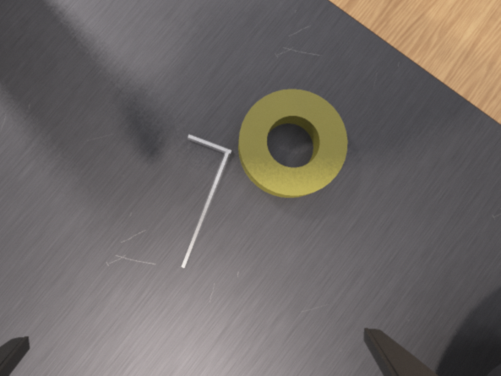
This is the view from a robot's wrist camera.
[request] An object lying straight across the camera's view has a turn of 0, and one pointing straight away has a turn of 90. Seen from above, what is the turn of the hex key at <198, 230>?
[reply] Approx. 69 deg.
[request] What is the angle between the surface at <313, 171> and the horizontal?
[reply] Approx. 0 deg.
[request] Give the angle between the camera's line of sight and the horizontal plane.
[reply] Approx. 84 deg.
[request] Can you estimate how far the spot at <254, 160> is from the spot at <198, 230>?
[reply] Approx. 2.2 inches.
